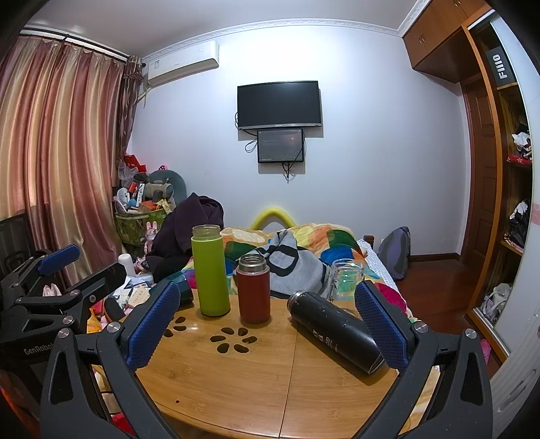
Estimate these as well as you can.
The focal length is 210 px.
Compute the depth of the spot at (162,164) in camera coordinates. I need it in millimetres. 1968
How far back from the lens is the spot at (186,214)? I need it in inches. 42.8
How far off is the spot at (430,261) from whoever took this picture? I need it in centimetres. 174.5
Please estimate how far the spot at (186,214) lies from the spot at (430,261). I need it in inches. 94.5
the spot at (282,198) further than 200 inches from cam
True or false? false
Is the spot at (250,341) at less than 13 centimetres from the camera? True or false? false
